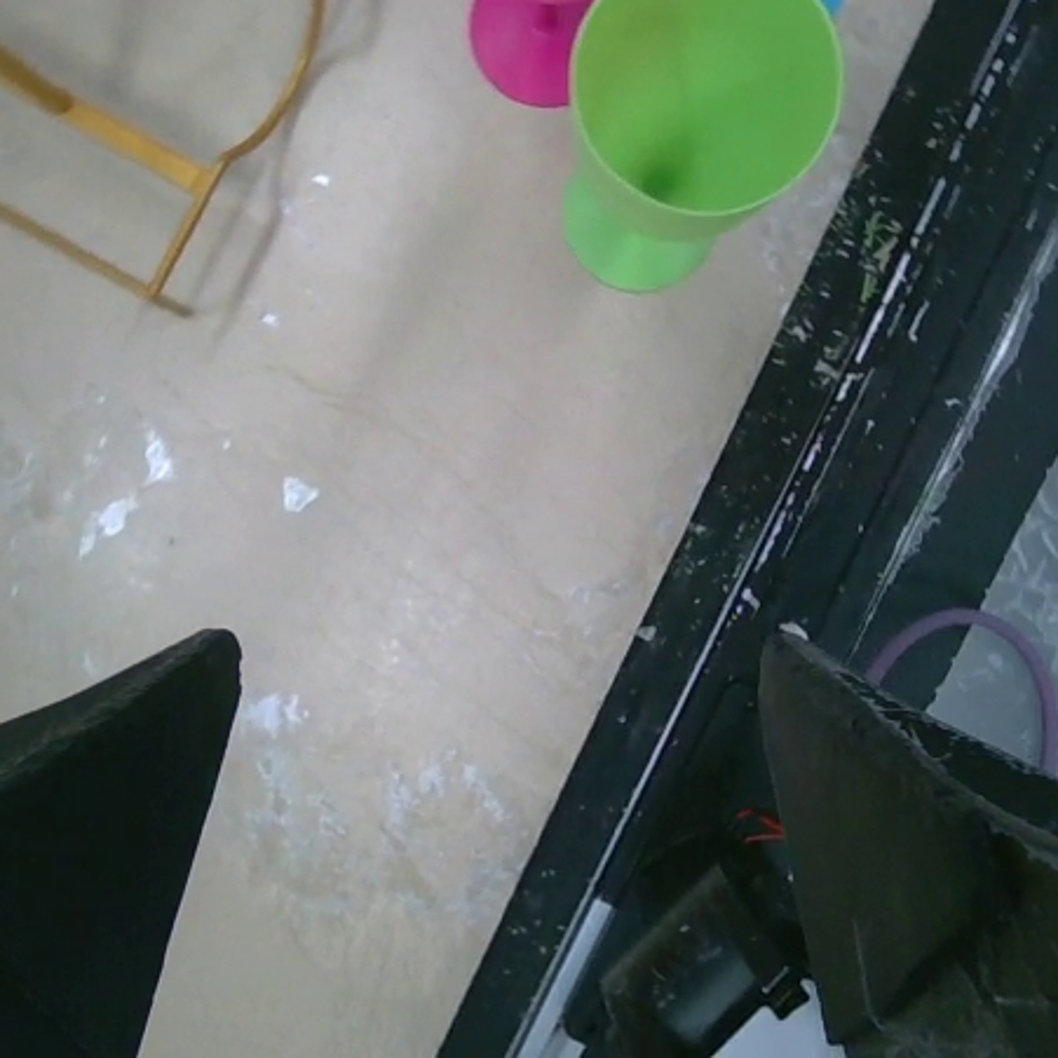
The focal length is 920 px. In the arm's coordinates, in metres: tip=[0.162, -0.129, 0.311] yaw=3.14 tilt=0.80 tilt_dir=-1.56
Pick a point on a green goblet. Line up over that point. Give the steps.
Green goblet: at (700, 95)
Where the gripper would land: (533, 531)
Offset right in the image ≈ 0.066 m
Offset up in the image ≈ 0.175 m
Image right, in the arm's axes = (cos(yaw), sin(yaw)) = (cos(3.14), sin(3.14)) = (-1.000, 0.002)
Image up, in the arm's axes = (-sin(yaw), cos(yaw)) = (-0.002, -1.000)
Move = offset right × image right + offset up × image up = 0.066 × (-1.000, 0.002) + 0.175 × (-0.002, -1.000) = (-0.066, -0.175) m
Target = tip + move = (0.162, -0.129) + (-0.066, -0.175) = (0.096, -0.304) m
Length of the move = √((-0.066)² + (-0.175)²) = 0.187 m
Lined up already (within 0.02 m)? 0.187 ≥ 0.02, so no
